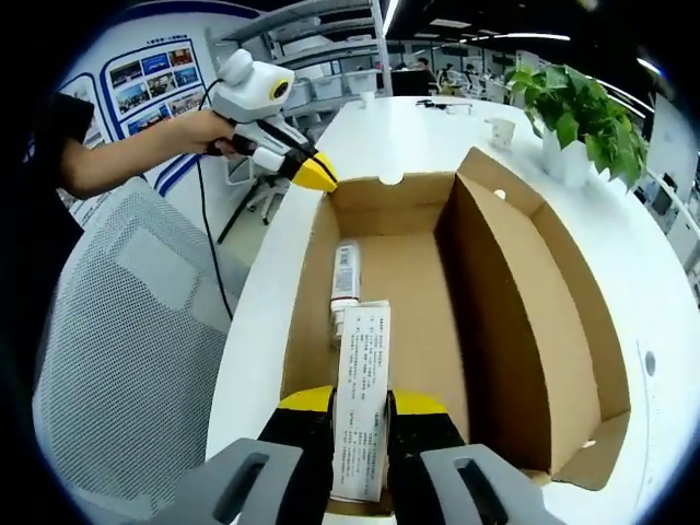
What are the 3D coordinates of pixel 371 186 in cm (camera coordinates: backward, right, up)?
(-24.5, 1.2, 10.6)

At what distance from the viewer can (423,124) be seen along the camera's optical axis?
0.623m

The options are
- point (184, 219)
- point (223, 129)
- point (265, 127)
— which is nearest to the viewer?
point (223, 129)

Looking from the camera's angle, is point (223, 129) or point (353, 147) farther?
point (353, 147)

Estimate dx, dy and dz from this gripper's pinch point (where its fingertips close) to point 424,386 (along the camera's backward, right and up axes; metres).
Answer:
(-0.056, 0.045, -0.037)

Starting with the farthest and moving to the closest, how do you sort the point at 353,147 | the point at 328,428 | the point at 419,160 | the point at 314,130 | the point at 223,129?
1. the point at 314,130
2. the point at 353,147
3. the point at 419,160
4. the point at 223,129
5. the point at 328,428

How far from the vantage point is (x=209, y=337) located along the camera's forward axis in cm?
24.8

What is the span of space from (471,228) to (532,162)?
1.546 ft

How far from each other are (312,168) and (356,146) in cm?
40.8

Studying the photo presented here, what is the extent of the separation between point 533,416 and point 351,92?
2.394 m

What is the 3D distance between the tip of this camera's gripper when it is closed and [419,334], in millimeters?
99

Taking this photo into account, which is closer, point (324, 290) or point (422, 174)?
point (324, 290)

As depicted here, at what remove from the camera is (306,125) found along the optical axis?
2213 millimetres

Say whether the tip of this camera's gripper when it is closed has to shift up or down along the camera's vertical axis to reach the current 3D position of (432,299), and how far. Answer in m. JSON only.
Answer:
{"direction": "up", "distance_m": 0.036}

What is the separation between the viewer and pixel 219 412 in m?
0.187

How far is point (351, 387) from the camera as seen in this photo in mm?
109

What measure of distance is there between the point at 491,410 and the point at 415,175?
242 mm

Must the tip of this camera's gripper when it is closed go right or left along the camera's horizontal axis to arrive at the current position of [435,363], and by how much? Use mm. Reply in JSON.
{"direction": "right", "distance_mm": 57}

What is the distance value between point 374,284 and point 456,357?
11.8 centimetres

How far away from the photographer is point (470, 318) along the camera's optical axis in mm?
206

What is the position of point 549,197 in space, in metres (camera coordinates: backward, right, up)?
(-0.324, 0.375, 0.167)

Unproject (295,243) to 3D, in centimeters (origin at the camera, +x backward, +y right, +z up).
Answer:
(-32.7, -9.5, 5.5)

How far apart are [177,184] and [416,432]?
1821 mm

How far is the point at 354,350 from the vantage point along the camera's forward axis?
11.8cm

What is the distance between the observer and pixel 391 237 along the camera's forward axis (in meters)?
0.298

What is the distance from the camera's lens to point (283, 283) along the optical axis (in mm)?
283
